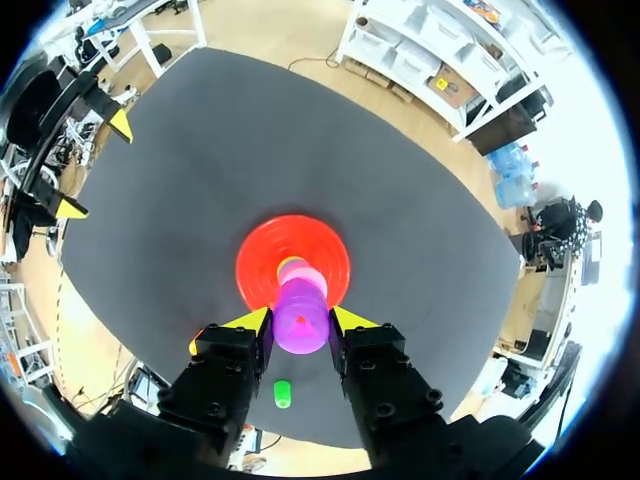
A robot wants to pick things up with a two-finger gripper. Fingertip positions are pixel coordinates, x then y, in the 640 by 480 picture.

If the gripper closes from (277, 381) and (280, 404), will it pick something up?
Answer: Yes

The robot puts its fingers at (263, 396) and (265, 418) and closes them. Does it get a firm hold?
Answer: No

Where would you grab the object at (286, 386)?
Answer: [[268, 391], [297, 393]]

